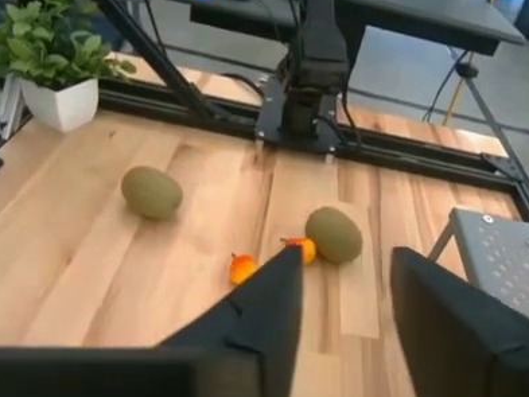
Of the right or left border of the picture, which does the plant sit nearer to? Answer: Left.
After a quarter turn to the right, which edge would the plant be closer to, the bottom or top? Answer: Top.
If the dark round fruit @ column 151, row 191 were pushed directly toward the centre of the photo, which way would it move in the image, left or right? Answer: Right.
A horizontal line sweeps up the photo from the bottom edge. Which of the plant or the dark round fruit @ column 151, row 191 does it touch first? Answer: The dark round fruit.
